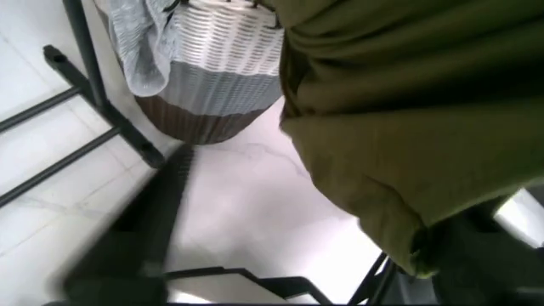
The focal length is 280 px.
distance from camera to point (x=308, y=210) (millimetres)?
836 millimeters
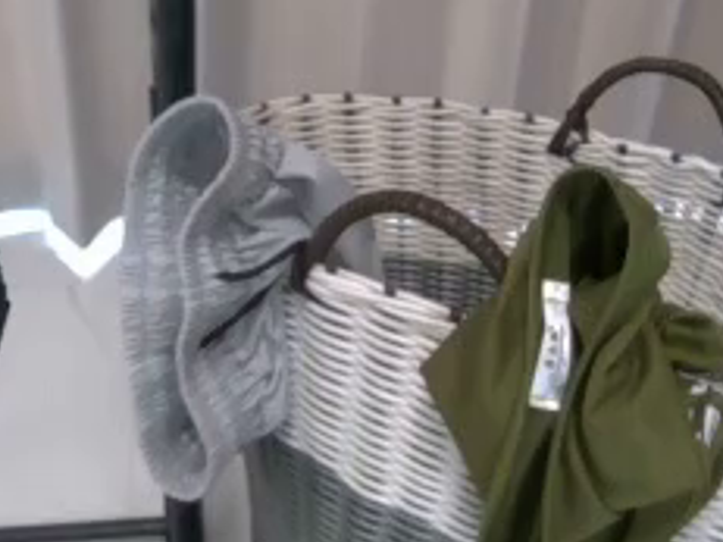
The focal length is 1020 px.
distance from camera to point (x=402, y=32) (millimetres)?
1415 millimeters
